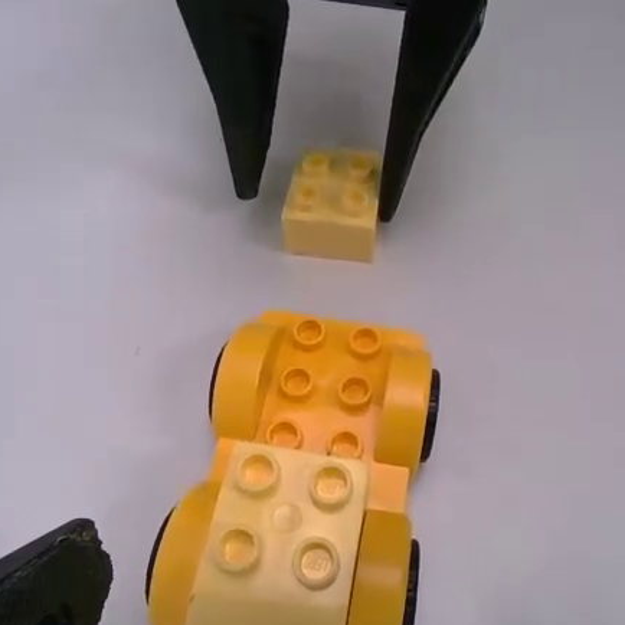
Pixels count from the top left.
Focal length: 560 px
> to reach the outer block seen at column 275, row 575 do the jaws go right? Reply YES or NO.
NO.
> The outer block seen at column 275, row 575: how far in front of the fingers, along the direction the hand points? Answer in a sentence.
In the gripper's forward direction, the gap from the tips to the outer block seen at column 275, row 575 measures 0.5 in.
